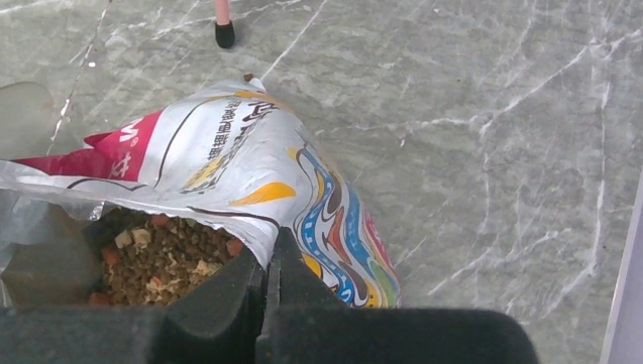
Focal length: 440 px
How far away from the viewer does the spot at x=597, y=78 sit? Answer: Around 50.1 centimetres.
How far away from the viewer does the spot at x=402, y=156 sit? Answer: Around 46.2 centimetres.
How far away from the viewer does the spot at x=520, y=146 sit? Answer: Around 48.0 centimetres.
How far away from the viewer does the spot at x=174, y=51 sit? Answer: Around 44.1 centimetres.
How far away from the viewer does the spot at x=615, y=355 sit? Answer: Around 47.4 centimetres.
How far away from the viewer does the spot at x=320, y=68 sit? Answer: Around 46.0 centimetres.
